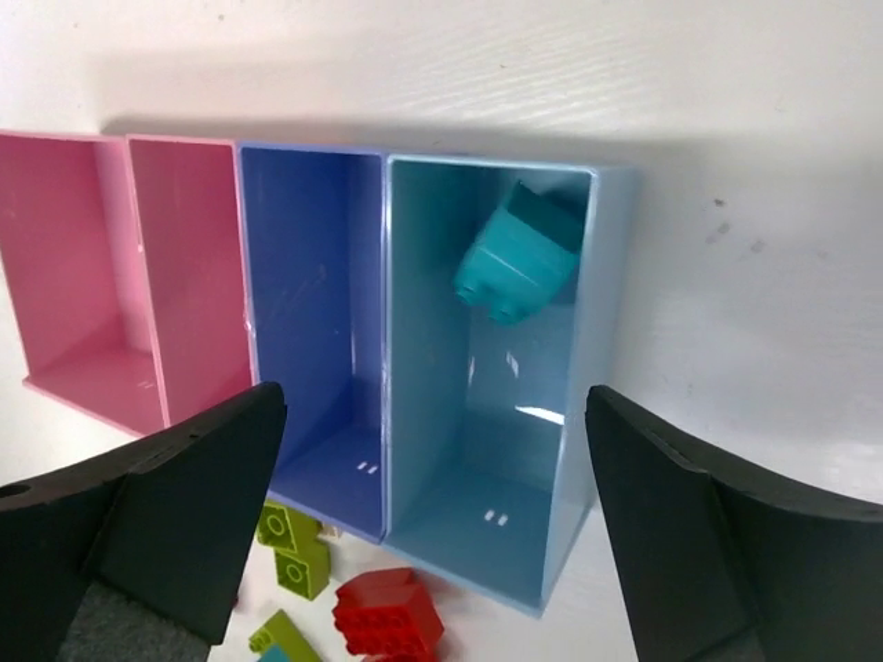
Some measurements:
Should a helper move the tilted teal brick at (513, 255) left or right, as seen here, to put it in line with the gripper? Left.
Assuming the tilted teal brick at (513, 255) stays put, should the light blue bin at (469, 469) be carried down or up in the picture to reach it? Up.
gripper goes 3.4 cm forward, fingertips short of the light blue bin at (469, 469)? Yes.
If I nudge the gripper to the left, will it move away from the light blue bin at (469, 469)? Yes.
